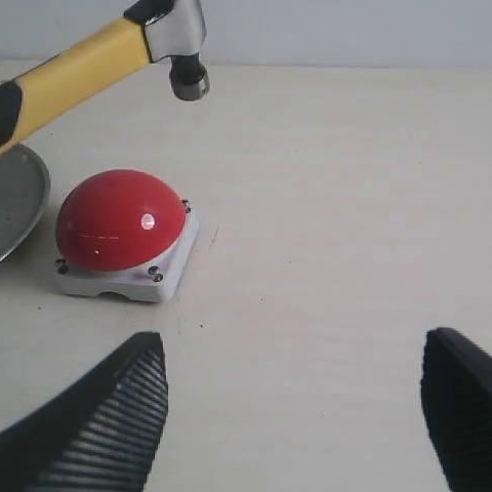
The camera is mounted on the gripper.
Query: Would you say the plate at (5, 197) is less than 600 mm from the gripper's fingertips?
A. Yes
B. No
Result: A.
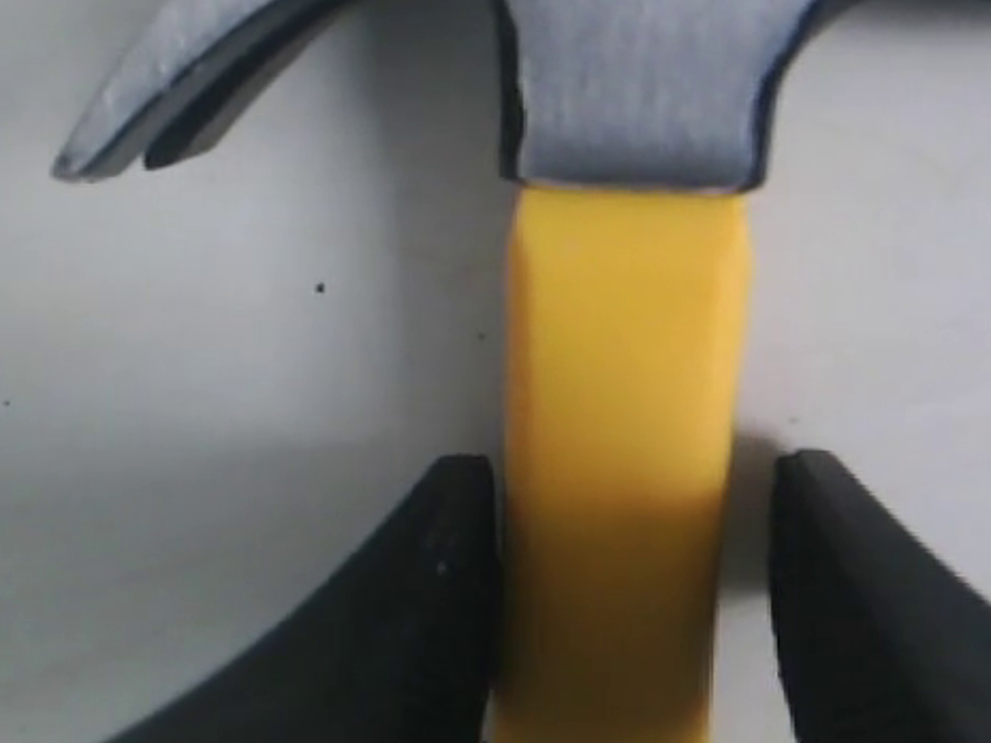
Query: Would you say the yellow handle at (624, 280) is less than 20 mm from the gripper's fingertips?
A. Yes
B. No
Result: B.
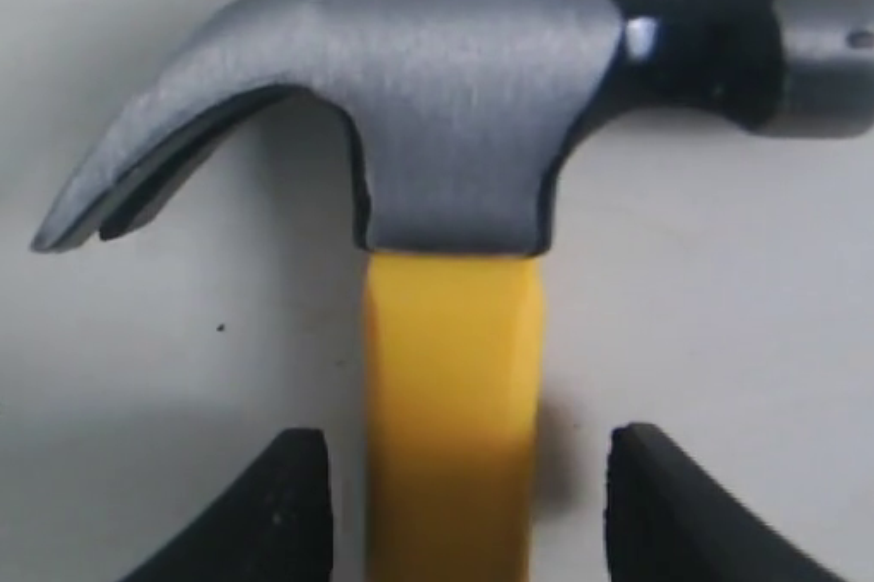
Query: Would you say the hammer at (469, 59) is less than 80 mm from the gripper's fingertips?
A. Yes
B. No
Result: A.
